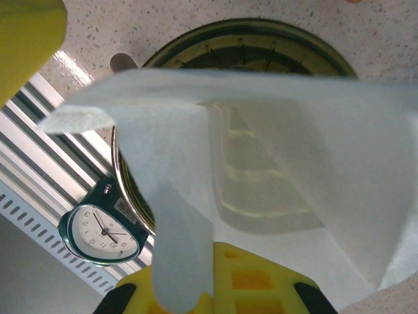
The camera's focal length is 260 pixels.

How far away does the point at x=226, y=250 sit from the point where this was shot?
About 8.2 cm
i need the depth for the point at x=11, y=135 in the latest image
About 29.1 cm
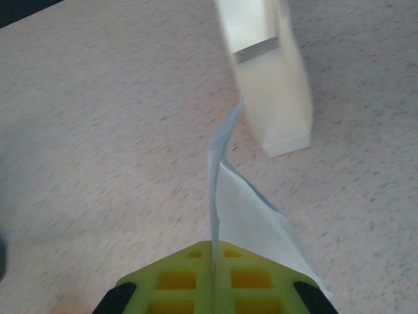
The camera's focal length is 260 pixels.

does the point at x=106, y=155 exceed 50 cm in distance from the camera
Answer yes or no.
No
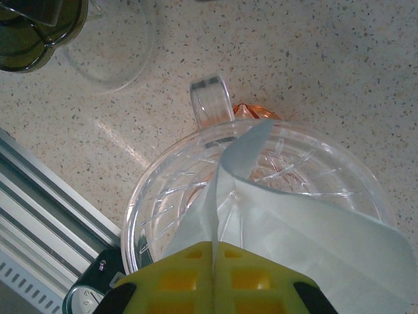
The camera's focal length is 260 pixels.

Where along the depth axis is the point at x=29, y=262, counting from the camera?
About 31.7 cm
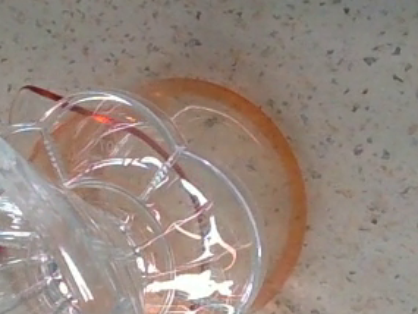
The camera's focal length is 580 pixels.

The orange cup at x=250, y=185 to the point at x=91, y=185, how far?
About 6.7 cm
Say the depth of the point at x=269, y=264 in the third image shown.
About 7.1 cm
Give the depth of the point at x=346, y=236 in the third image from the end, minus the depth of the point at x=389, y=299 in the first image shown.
-14.1 cm
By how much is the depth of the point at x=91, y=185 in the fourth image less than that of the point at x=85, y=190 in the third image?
4.2 cm
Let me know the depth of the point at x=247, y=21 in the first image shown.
About 10.9 cm
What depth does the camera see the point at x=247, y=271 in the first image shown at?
About 7.1 cm
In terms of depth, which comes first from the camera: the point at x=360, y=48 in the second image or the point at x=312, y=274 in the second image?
The point at x=312, y=274 in the second image
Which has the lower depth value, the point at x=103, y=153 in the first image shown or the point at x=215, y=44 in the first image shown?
The point at x=215, y=44 in the first image shown
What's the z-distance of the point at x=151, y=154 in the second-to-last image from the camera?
About 26.7 cm
